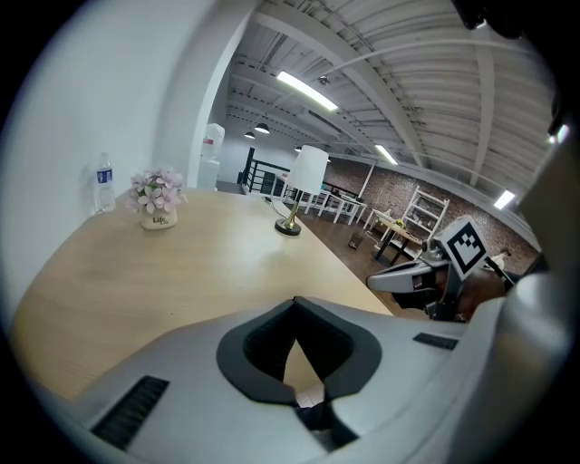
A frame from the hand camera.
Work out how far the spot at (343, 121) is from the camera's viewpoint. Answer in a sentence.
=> Relative to the camera, the spot at (343, 121) sits at a depth of 3.46 m.
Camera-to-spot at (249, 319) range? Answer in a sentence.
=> By my estimate, the spot at (249, 319) is 0.07 m from the camera.
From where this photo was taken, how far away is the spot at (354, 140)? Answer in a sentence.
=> From the viewpoint of this photo, the spot at (354, 140) is 4.43 m away.
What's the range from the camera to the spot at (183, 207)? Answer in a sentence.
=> In this image, the depth of the spot at (183, 207) is roughly 0.51 m.
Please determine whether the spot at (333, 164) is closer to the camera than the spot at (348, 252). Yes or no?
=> No.
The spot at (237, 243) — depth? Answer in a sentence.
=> Looking through the camera, the spot at (237, 243) is about 0.43 m away.
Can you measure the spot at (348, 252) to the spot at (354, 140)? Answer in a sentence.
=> The 3D distance between the spot at (348, 252) and the spot at (354, 140) comes to 4.51 m.
